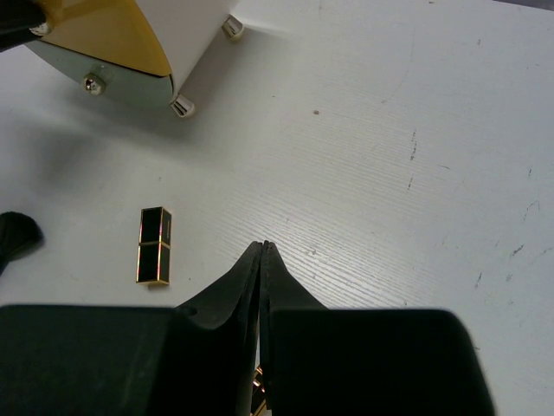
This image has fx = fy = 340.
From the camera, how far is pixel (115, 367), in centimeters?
3.0 cm
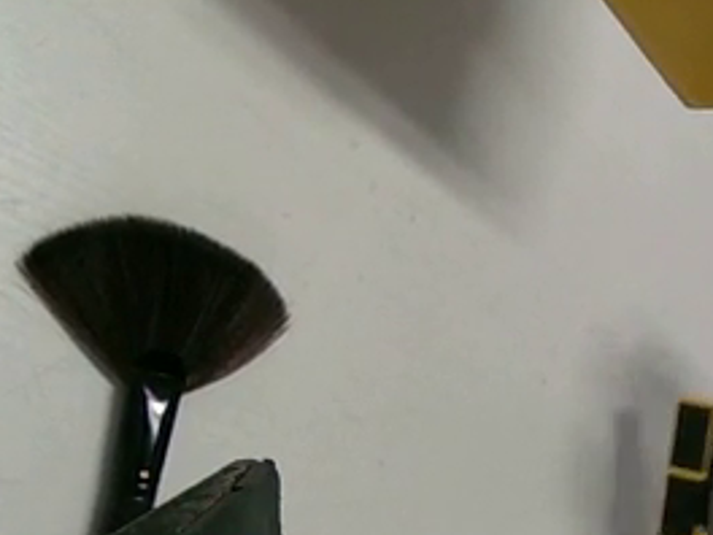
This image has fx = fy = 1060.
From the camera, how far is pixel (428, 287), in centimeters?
43.0 cm
